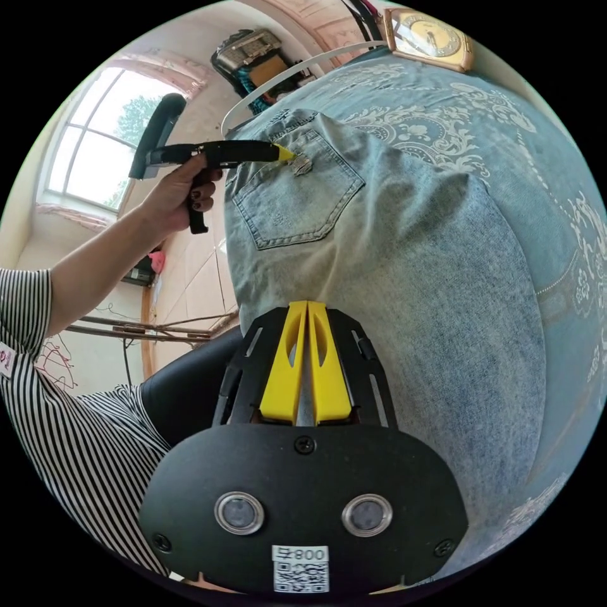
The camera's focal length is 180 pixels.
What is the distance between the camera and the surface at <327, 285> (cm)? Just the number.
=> 24.1
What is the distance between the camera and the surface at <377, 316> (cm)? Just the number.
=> 20.5
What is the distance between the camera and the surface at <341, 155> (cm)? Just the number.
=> 26.5
